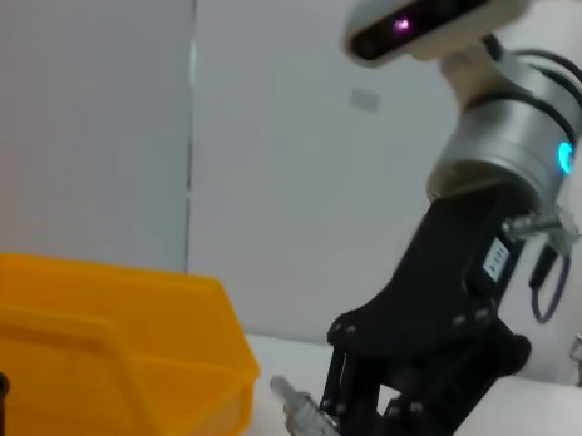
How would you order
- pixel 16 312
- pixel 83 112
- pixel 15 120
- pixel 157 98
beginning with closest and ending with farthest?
pixel 16 312
pixel 15 120
pixel 83 112
pixel 157 98

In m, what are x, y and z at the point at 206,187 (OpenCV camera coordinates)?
(-0.098, -0.035, 0.876)

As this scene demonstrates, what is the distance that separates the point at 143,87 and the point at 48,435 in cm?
43.0

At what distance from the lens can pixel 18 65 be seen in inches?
23.18

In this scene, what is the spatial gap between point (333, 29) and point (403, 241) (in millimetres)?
238

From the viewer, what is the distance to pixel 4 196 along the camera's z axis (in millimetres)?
588

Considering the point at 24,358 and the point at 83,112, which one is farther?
the point at 83,112

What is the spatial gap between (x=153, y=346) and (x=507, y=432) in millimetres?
283

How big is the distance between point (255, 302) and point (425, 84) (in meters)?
0.306

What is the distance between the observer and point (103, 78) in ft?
2.303

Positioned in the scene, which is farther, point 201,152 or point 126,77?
point 201,152

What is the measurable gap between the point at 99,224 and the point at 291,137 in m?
0.238

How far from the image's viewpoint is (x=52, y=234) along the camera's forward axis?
651 millimetres

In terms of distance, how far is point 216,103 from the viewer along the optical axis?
862 mm

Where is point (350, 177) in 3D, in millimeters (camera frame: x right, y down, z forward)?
(64, -44, 824)

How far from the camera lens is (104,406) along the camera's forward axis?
1.331 ft

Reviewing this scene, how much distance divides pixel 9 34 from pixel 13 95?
4.6 cm

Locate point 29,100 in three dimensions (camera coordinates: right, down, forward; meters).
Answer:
(-0.209, -0.094, 0.605)

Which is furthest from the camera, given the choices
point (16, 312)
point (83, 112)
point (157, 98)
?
point (157, 98)

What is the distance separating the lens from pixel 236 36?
33.34 inches

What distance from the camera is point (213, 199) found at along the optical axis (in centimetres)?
87.4

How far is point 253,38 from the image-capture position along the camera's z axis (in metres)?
0.841

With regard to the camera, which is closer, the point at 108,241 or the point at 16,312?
the point at 16,312
